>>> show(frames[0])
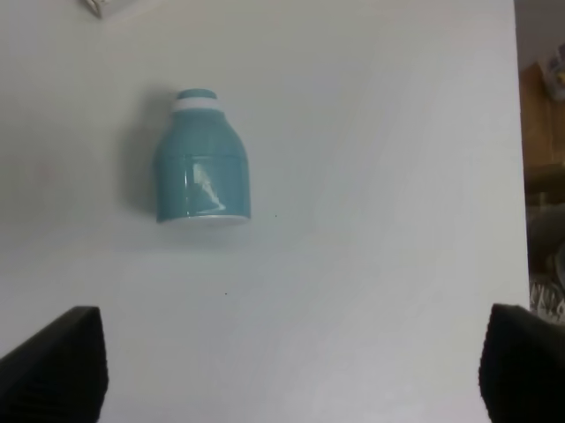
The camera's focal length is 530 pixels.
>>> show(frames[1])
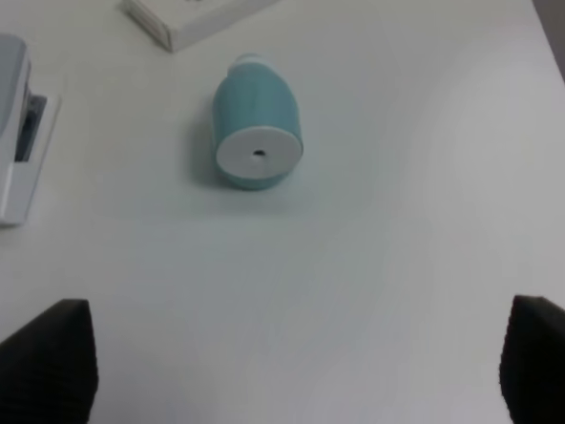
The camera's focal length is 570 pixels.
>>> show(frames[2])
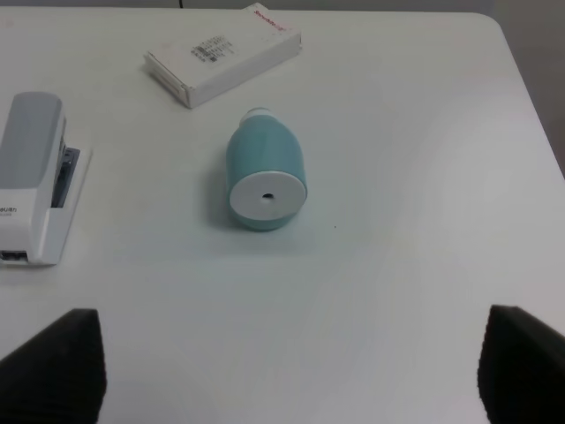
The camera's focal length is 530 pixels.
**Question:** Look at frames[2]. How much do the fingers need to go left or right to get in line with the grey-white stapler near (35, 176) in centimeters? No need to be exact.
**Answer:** Best guess: 18 cm left.

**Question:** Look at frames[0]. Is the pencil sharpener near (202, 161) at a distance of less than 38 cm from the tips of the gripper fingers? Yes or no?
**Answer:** Yes

